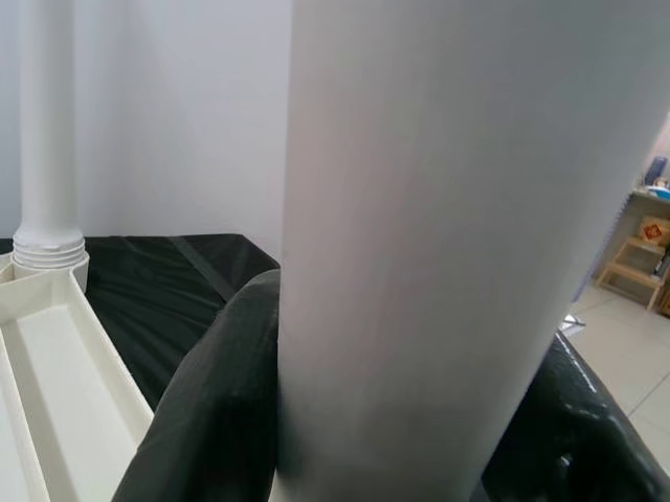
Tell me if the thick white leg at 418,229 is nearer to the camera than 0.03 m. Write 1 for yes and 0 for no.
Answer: 0
